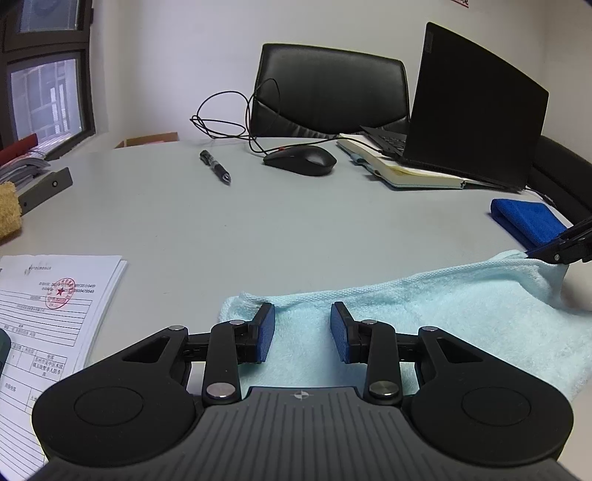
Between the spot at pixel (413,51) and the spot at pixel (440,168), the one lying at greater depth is the spot at pixel (413,51).
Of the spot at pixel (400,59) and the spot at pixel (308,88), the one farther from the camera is the spot at pixel (400,59).
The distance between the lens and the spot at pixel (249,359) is 9.9 cm.
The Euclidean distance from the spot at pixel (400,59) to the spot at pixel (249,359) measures 185.2 cm.
